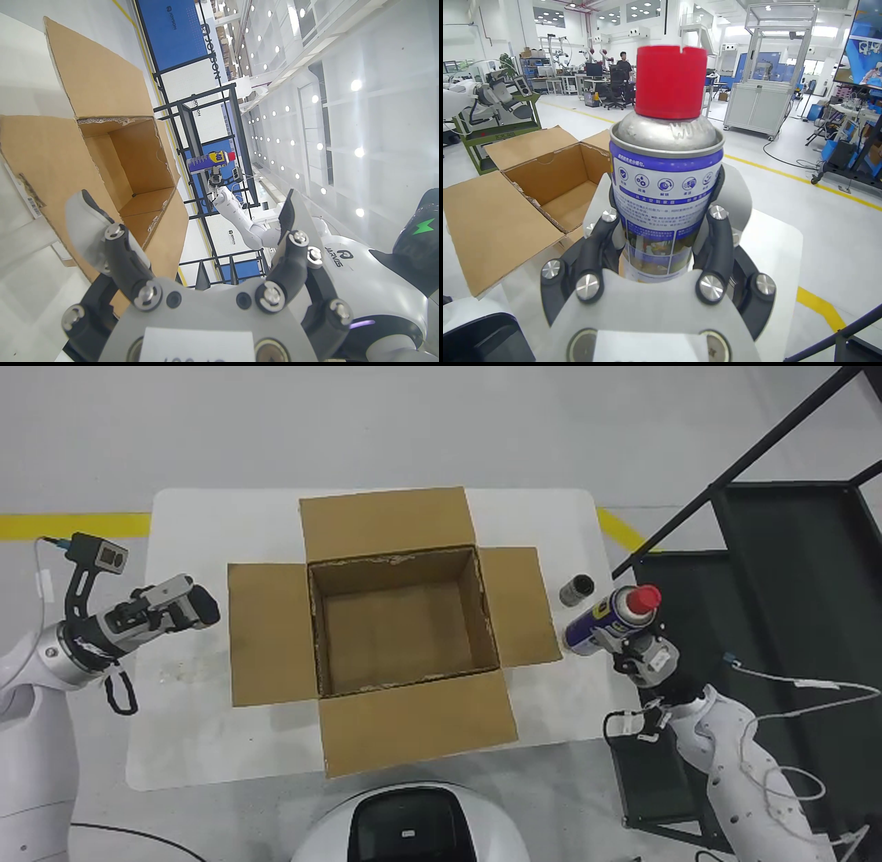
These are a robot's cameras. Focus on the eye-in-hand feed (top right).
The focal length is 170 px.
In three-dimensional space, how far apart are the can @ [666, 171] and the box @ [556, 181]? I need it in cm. approximately 54.8 cm
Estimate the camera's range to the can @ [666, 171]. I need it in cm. approximately 6.9 cm
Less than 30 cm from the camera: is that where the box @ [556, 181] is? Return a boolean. false
